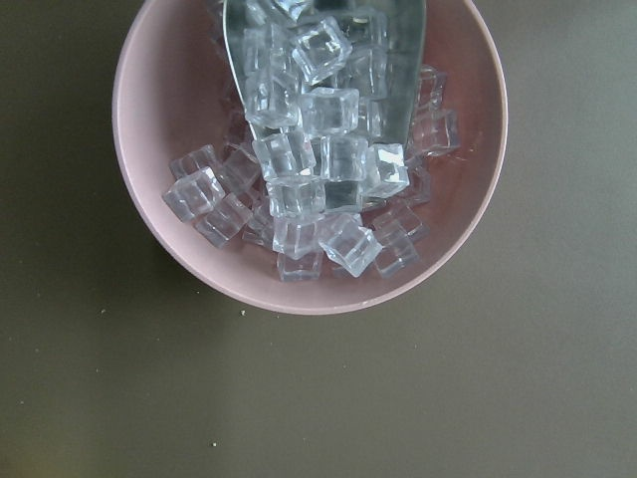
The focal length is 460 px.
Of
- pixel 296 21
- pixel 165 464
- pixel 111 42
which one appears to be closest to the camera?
pixel 296 21

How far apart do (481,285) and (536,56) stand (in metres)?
0.172

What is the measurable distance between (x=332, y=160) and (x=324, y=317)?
139mm

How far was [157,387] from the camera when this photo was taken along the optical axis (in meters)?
0.335

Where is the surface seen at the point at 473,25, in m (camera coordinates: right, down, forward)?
(0.079, -0.109, 0.237)

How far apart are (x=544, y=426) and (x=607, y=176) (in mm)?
196

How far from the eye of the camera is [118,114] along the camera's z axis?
0.228 m

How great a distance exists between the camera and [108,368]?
332 mm

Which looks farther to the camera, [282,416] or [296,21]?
[282,416]

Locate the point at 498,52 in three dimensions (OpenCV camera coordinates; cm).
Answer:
(12.9, -13.4, 33.4)

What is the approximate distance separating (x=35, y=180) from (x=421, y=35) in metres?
0.273

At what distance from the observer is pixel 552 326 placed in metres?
0.349

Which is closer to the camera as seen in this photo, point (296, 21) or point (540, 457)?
point (296, 21)

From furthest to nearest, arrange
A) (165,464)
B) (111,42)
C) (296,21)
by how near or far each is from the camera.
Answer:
(165,464) > (111,42) > (296,21)

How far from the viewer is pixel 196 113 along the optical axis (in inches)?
11.61

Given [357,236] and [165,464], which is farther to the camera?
[165,464]

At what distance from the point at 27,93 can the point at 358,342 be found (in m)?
0.293

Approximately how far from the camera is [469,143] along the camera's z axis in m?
0.269

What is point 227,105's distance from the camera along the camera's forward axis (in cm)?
30.8

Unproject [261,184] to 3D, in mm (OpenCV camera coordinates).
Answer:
(-36, -32, 281)

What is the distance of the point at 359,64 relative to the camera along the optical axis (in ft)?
0.800

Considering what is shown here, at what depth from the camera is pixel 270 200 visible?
0.250 meters

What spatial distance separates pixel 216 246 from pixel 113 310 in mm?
112
